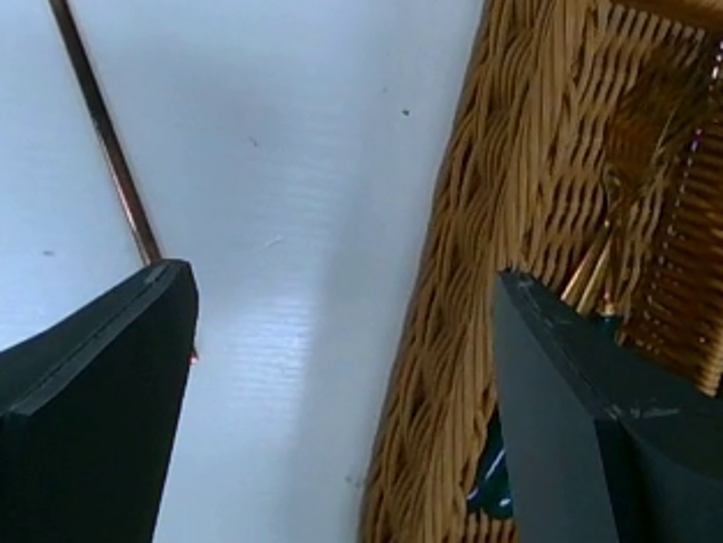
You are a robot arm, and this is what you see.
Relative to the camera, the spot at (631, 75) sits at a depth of 33.5 cm.
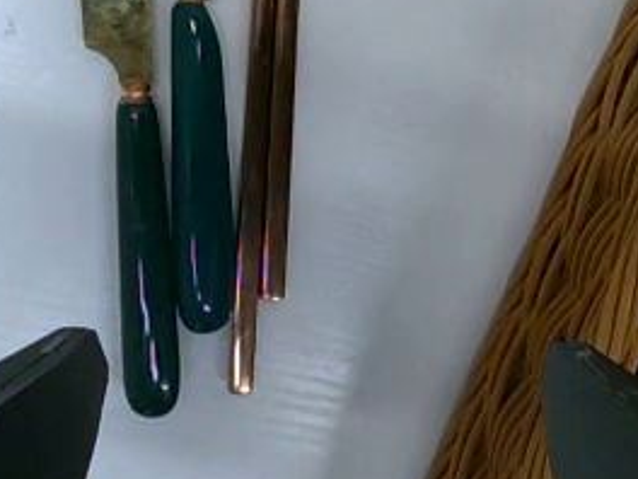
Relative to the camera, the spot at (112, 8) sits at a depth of 22.0 cm.
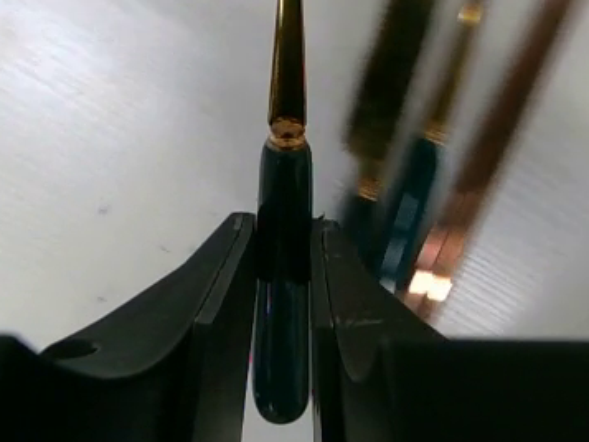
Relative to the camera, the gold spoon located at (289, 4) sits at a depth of 13.2 cm.
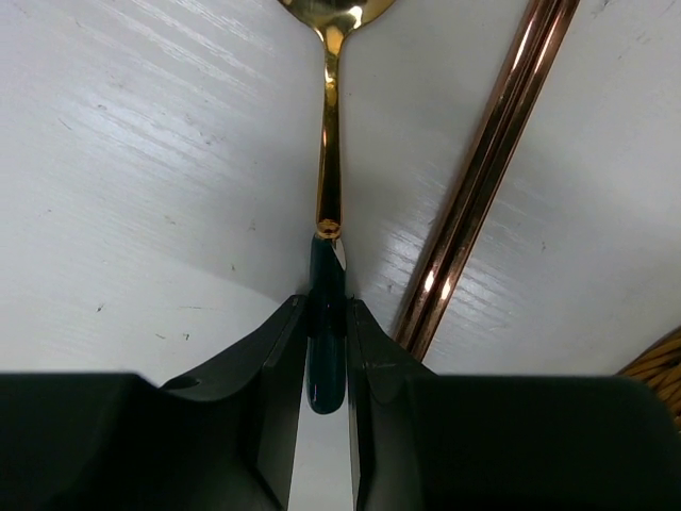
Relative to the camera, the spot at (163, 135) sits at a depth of 11.6 cm.
